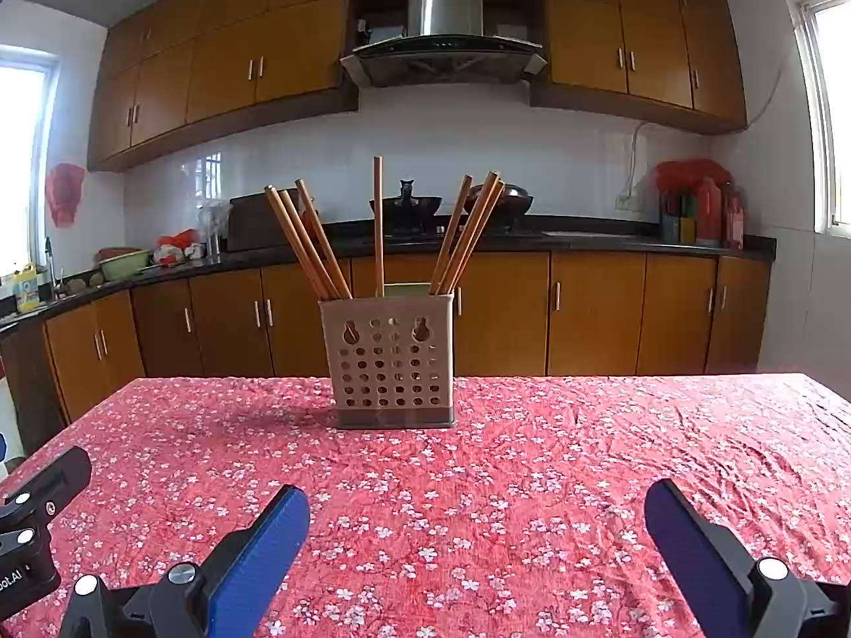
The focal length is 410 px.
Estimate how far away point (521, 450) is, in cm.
38.3
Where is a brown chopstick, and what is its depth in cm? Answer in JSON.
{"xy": [334, 274], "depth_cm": 34.5}
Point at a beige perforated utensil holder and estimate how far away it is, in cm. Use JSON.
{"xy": [389, 348], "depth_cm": 38.8}
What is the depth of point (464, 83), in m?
1.673
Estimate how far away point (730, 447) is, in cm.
37.1
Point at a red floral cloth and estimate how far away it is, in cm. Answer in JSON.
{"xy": [480, 620], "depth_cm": 20.4}
